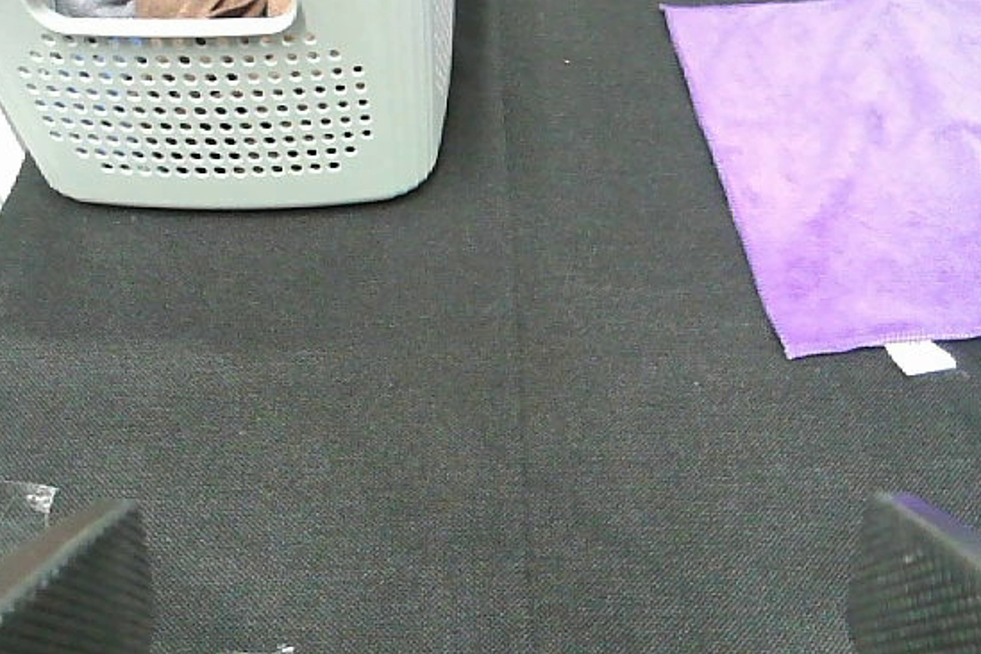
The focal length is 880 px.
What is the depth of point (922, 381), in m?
0.416
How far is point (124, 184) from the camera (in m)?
0.453
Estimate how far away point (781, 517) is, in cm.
36.7
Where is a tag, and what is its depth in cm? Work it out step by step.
Location: (921, 356)
Endpoints: (893, 360), (950, 355)
Size in pixels = sqrt((950 - 893)^2 + (360 - 355)^2) = 57 px
Real size: about 2.8 cm
Distance = focal length * real size / size in pixels = 880 * 2.8 / 57 = 43.2 cm
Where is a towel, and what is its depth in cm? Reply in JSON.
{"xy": [892, 129], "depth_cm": 53.2}
